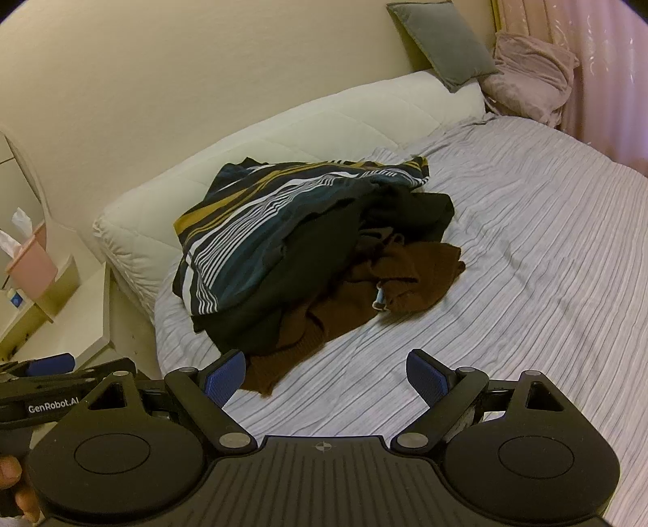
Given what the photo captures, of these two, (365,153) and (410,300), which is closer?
(410,300)

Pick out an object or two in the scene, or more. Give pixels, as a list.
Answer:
- pink tissue box (30, 264)

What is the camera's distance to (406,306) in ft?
1.35

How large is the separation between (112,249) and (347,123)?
27.43 inches

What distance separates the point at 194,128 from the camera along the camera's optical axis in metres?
0.71

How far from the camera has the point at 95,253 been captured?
71.1 centimetres

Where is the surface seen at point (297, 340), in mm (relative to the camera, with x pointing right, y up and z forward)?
(-30, -83, 408)

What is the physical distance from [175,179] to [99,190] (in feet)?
0.84

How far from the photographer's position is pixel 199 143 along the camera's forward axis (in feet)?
2.42

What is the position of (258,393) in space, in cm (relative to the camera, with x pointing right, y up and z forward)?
(-9.2, -17.2, 43.0)

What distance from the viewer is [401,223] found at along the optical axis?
0.45 m

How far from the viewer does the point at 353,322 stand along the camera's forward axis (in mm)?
432

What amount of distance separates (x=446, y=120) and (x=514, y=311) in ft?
2.44

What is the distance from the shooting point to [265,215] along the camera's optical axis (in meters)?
0.45

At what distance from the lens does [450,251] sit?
431mm

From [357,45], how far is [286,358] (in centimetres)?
98.9

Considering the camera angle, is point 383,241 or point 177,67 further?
point 177,67

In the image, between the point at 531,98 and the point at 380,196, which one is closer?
the point at 380,196
